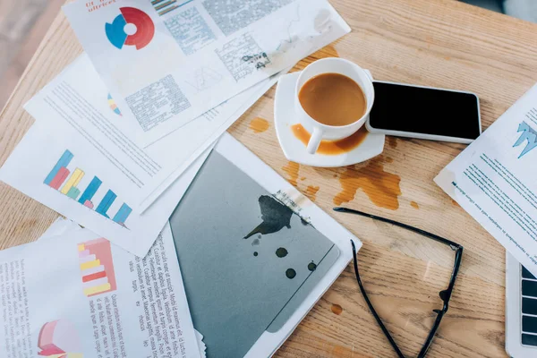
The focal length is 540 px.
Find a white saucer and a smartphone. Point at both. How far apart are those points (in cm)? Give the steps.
White saucer: pixel (299, 147), depth ~ 64.8 cm
Smartphone: pixel (424, 113), depth ~ 65.9 cm
Offset in the image plane ~ 15.8 cm
Depth offset = 65.9 - 64.8 = 1.1 cm
Total distance = sqrt(offset in the image plane**2 + depth offset**2) = sqrt(15.8**2 + 1.1**2) = 15.8 cm
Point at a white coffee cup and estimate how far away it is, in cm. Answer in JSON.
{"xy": [319, 126], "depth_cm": 60.1}
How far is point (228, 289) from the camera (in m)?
0.626
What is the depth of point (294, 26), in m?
0.702
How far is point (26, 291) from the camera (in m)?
0.625
